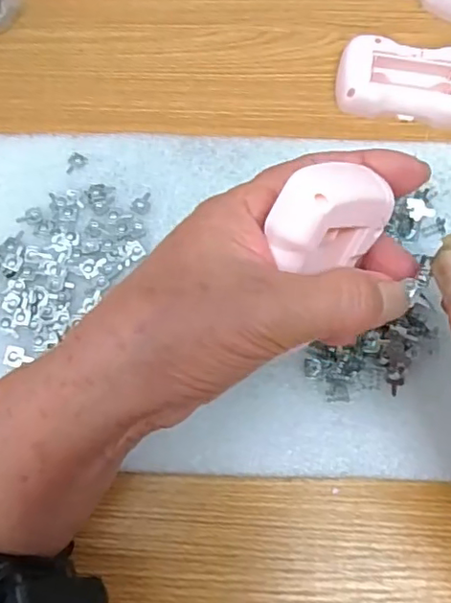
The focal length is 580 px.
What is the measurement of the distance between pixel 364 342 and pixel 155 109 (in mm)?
190

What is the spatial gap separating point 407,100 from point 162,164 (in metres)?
0.152

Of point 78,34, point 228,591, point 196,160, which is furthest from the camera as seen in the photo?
point 78,34

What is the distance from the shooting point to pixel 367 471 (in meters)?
0.283

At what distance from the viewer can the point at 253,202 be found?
220mm

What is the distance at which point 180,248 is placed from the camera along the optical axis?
208mm

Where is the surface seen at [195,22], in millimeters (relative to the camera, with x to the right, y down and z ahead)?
(-20, -188, 378)

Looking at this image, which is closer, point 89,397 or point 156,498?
point 89,397

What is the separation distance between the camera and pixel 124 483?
284 mm

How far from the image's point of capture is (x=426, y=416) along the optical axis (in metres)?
0.290

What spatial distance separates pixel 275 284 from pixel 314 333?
0.073ft

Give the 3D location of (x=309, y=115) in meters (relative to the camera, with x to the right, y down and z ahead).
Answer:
(0.053, -0.116, 0.356)

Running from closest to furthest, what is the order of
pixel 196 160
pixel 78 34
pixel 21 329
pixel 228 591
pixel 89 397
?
pixel 89 397 < pixel 228 591 < pixel 21 329 < pixel 196 160 < pixel 78 34

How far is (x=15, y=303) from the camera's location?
30.5 cm

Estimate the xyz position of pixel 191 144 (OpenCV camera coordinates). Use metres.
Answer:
(-0.020, -0.094, 0.340)

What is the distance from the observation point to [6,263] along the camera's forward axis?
0.312 meters

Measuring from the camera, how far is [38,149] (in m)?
0.335

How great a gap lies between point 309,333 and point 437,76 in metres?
0.236

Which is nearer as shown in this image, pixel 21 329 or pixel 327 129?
pixel 21 329

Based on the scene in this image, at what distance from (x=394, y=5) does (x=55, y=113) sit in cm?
24.0

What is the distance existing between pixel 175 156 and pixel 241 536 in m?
0.207

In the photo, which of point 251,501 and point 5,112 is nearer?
point 251,501

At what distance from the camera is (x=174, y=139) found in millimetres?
340
